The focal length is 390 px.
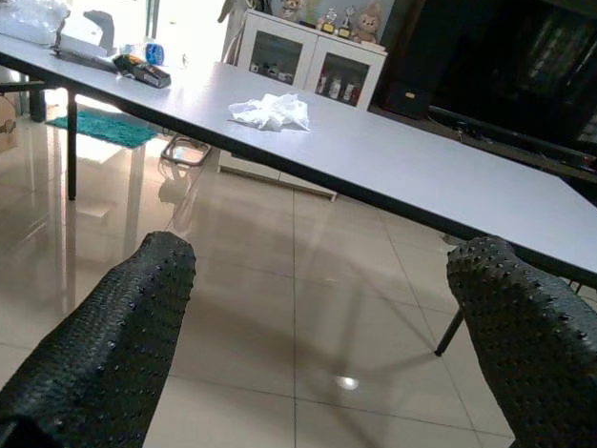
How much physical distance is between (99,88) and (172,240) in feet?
2.045

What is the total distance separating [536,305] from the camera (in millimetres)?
70

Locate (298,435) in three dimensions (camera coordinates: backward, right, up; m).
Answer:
(-0.892, 0.001, -0.488)

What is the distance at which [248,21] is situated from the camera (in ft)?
5.591

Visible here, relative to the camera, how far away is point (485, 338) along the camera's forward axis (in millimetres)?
86

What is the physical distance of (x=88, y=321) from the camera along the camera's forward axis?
0.061m

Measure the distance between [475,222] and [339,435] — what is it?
65.1 cm

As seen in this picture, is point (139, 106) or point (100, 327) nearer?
point (100, 327)

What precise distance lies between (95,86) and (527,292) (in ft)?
2.250

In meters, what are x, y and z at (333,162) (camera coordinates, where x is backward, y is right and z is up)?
(-0.589, 0.053, 0.094)

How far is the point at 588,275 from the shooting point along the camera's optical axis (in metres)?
0.497

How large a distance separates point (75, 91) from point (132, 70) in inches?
4.28

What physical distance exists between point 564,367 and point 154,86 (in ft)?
2.452

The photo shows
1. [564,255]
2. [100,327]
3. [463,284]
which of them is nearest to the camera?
[100,327]

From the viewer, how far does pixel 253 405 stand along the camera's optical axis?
92.3 cm

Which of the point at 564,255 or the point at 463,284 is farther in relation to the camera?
the point at 564,255

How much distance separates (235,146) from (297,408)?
2.260 feet

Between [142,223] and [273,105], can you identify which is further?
[142,223]

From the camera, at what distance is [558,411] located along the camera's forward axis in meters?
0.066

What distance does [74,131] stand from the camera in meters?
1.350

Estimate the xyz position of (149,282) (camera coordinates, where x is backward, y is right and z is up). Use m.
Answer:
(-0.074, -0.029, -0.011)

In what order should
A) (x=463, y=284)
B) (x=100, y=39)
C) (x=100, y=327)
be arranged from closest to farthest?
(x=100, y=327), (x=463, y=284), (x=100, y=39)

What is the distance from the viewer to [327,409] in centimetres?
96.8
